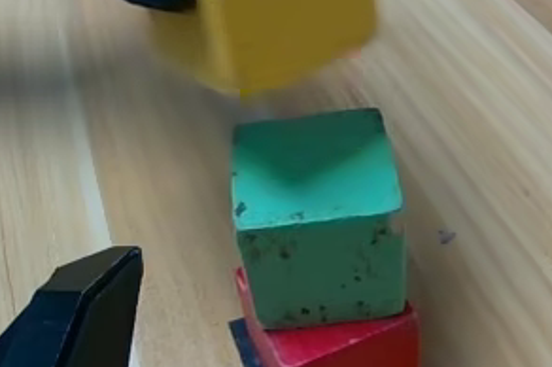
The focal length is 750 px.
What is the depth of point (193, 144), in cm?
32.1
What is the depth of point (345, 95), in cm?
33.4
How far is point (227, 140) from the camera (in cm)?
32.1
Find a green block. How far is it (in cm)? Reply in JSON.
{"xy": [314, 178], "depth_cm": 18.2}
